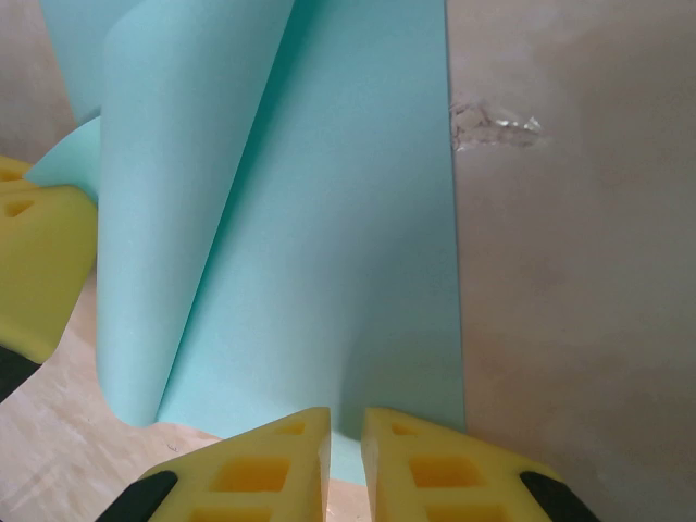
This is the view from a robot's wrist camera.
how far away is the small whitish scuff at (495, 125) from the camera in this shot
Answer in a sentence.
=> Along the camera's viewing axis, the small whitish scuff at (495, 125) is 6.2 cm out.
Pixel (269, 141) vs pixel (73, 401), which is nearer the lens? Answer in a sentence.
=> Between pixel (269, 141) and pixel (73, 401), the one more in the foreground is pixel (269, 141).
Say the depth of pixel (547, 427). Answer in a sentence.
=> The camera is separated from pixel (547, 427) by 7.2 cm.
